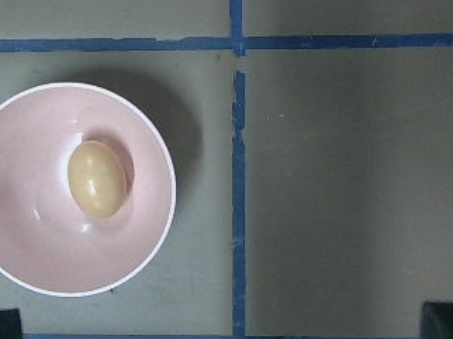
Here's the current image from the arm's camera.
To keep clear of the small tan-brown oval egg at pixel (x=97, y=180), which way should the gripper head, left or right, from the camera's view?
right
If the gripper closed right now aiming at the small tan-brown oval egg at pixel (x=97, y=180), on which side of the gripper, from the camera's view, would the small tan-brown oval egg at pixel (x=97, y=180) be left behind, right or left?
left
